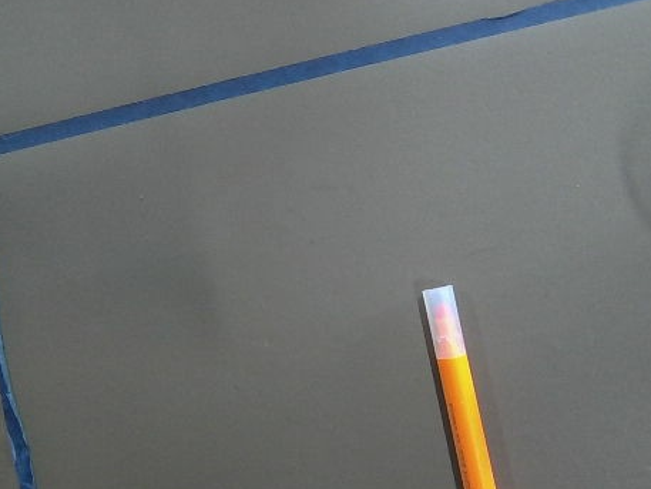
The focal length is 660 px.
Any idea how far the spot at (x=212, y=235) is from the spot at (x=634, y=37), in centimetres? 24.5
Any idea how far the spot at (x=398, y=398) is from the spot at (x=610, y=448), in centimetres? 11.0
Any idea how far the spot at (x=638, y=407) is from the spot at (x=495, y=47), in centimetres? 20.0
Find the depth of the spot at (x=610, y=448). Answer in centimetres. 33.4
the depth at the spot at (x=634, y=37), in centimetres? 34.8
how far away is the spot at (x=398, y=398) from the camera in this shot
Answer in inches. 13.4
